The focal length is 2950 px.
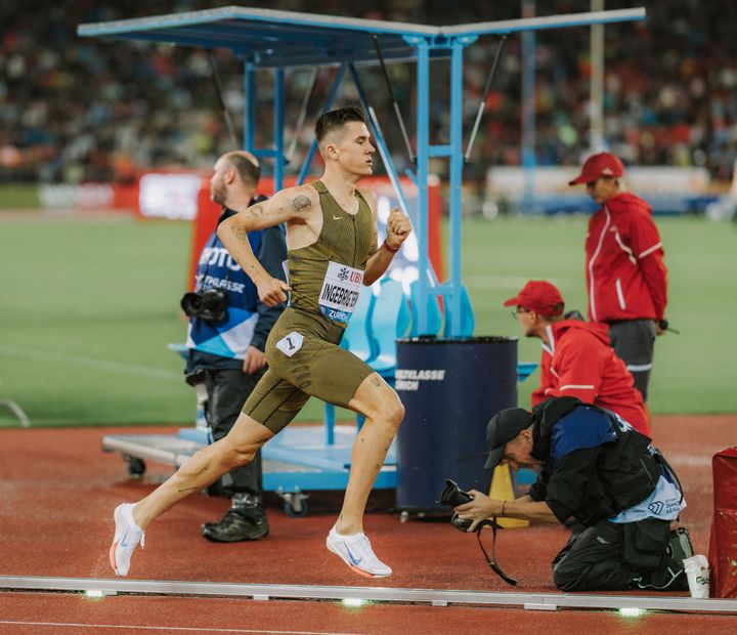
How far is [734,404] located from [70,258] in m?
36.4

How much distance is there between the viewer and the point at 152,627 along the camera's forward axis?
12.1m

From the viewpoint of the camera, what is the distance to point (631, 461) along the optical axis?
13.2m

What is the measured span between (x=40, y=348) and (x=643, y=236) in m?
17.5

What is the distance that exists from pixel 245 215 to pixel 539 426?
1.64 meters

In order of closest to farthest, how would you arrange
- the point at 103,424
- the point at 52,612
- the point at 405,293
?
1. the point at 52,612
2. the point at 405,293
3. the point at 103,424

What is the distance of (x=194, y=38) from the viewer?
1927 centimetres

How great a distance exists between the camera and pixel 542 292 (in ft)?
53.0

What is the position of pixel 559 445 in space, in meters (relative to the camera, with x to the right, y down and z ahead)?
(0.84, 0.56, 13.03)

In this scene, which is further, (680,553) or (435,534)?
(435,534)

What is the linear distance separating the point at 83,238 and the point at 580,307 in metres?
35.3

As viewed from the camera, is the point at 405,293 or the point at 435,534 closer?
the point at 435,534

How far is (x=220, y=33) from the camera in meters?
18.6

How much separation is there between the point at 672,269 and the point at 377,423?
42092 mm

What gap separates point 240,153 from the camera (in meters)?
16.5

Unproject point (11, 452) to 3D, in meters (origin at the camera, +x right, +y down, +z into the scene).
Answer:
(-2.65, 1.00, 21.97)

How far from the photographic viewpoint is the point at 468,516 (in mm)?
13164

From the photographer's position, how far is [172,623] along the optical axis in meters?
12.2

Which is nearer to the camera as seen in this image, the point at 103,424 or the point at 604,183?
the point at 604,183

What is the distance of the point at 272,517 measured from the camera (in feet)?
57.7

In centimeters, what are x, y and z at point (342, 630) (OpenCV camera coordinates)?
(-11, 127, 1195)

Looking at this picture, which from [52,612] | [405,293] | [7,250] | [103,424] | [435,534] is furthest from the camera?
[7,250]

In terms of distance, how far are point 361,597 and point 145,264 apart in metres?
45.9
